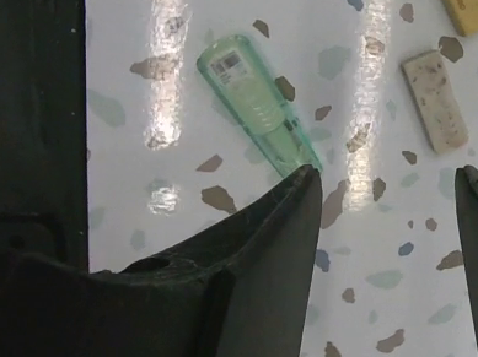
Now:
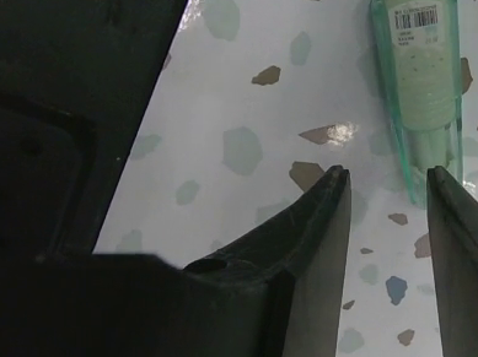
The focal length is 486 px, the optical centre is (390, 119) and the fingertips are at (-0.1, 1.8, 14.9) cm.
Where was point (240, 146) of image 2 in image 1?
[160, 194]
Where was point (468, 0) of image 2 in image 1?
[264, 39]
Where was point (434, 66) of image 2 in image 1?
[253, 89]
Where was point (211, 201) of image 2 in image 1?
[157, 239]
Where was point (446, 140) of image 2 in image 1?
[291, 135]
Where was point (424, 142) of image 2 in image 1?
[273, 141]
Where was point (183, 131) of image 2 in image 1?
[118, 197]
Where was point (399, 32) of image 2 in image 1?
[220, 76]
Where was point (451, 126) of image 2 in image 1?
[290, 124]
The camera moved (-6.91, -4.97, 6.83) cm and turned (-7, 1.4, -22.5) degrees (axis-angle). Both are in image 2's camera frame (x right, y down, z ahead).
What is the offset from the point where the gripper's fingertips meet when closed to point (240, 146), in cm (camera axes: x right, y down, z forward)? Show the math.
In image 1: (160, 194)
Lens distortion: small
With the camera's turn undone = (160, 194) rotated by (7, -1.4, 22.5) degrees = (146, 39)
Parallax in y = 39 - 146 = -107 px
Pixels from centre = 39 - 119 = -80 px
Depth = (focal length · move down - pixels from centre · move ahead) / parallax = (486 · (-4.97) - (-80) · 6.83) / (-107) = (-2415.42 - (-546.4)) / (-107) = -1869.02 / (-107) = 17.5 cm
Right of the camera = (x - centre x) · depth / focal length = (240 - 390) · 17.5 / 486 = -5.4 cm
Down from the camera = (y - centre y) · depth / focal length = (146 - 119) · 17.5 / 486 = 1.0 cm
From the fingertips = (right, down, depth) - fingertips = (-5.4, 1.0, 17.5) - (-0.1, 1.8, 14.9) = (-5.3, -0.8, 2.6) cm
Would the fingertips close on that exact spot? no
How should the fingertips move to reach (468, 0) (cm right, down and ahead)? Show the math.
In image 1: (264, 39)
Lens distortion: small
With the camera's turn undone = (264, 39) rotated by (7, -1.4, 22.5) degrees = (301, -70)
Parallax in x = 301 - 468 = -167 px
Pixels from centre = 301 - 390 = -89 px
Depth = (focal length · move right - pixels from centre · move ahead) / parallax = (486 · (-6.91) - (-89) · 6.83) / (-167) = (-3358.26 - (-607.87)) / (-167) = -2750.39 / (-167) = 16.5 cm
Right of the camera = (x - centre x) · depth / focal length = (468 - 390) · 16.5 / 486 = 2.6 cm
Down from the camera = (y - centre y) · depth / focal length = (0 - 119) · 16.5 / 486 = -4.0 cm
From the fingertips = (right, down, depth) - fingertips = (2.6, -4.0, 16.5) - (-0.1, 1.8, 14.9) = (2.7, -5.8, 1.6) cm
Would the fingertips close on that exact spot? no
